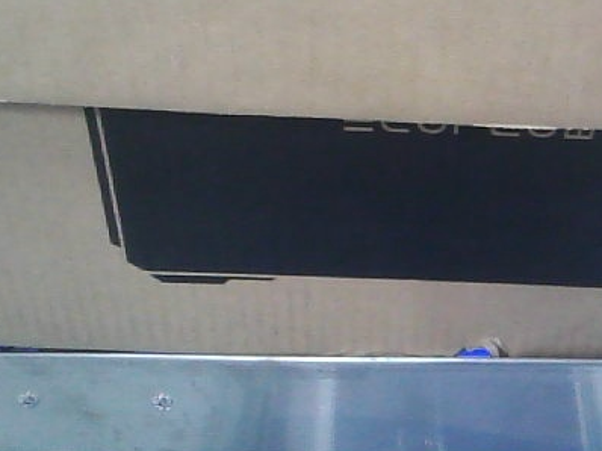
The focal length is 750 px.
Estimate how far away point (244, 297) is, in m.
0.28
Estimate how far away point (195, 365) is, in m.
0.30
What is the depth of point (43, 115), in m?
0.25
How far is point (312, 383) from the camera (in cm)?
30.6
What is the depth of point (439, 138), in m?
0.25
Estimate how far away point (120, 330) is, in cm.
29.7
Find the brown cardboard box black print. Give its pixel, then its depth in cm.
(153, 115), 24.6 cm
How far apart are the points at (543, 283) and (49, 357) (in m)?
0.20
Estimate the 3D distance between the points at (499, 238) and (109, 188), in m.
0.14
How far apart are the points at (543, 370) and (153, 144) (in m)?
0.17
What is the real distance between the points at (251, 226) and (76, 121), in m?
0.07
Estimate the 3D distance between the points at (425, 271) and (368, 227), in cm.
2.9
